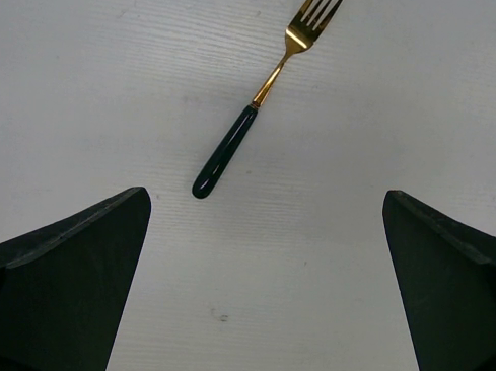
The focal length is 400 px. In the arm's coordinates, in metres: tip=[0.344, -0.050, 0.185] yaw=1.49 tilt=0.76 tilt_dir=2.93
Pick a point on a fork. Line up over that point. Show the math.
Fork: pixel (262, 95)
Spot straight below the gripper: (248, 145)
Error right in the image ≈ 0.011 m
Error up in the image ≈ 0.039 m
Image right, in the arm's axes = (cos(yaw), sin(yaw)) = (cos(1.49), sin(1.49)) = (0.081, 0.997)
Image up, in the arm's axes = (-sin(yaw), cos(yaw)) = (-0.997, 0.081)
Move = error right × image right + error up × image up = 0.011 × (0.081, 0.997) + 0.039 × (-0.997, 0.081) = (-0.038, 0.014) m
New position = tip + move = (0.344, -0.050) + (-0.038, 0.014) = (0.306, -0.036) m
Distance to move = √((-0.038)² + 0.014²) = 0.040 m
Already lined up (within 0.02 m)? 0.040 ≥ 0.02, so no
